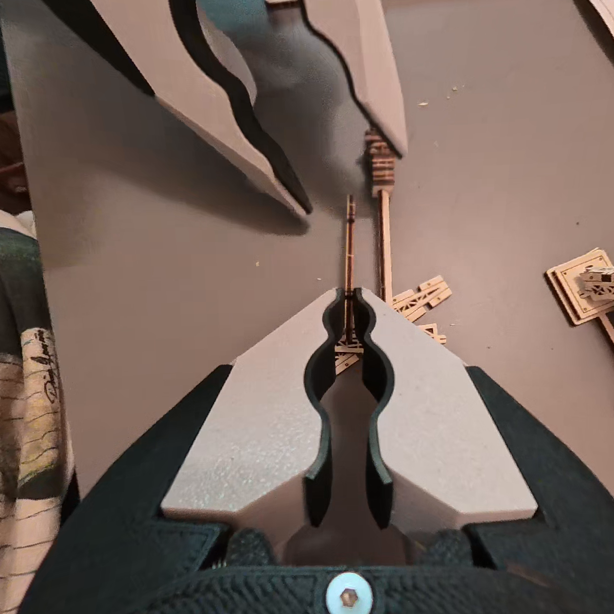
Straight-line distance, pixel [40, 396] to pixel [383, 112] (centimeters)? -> 20.4
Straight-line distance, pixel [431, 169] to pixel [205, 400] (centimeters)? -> 14.3
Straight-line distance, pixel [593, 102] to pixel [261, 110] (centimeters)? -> 15.4
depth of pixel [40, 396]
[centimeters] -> 20.7
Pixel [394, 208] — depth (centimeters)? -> 17.2
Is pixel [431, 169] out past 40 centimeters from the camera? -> No
